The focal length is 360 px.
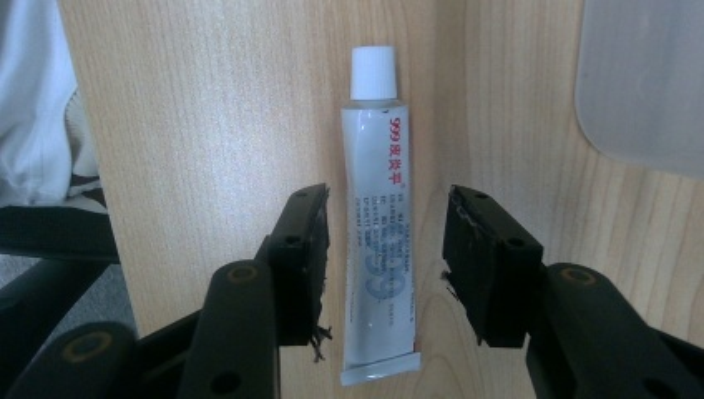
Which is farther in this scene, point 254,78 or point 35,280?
point 35,280

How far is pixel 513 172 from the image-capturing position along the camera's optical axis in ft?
0.45

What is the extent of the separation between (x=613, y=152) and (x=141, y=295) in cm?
19.5

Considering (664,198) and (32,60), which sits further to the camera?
(32,60)

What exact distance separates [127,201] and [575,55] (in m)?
0.17

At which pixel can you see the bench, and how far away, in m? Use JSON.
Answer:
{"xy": [206, 100], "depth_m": 0.129}

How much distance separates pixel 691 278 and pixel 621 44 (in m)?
0.10

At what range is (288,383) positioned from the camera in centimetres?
16.1

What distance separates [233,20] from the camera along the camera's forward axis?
12.2cm

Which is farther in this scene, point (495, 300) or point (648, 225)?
point (648, 225)

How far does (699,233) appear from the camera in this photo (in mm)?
146

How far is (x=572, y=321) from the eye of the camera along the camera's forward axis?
0.193ft

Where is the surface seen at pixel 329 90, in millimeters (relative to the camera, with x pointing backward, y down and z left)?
(-129, -39, 8)

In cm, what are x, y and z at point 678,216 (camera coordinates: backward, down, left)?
(-14.4, 0.7, -13.2)

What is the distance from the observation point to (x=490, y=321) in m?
0.08

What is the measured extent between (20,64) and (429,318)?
22.4cm

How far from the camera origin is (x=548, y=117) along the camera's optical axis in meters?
0.13

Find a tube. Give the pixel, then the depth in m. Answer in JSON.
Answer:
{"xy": [379, 225], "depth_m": 0.124}

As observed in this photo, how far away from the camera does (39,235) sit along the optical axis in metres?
0.30
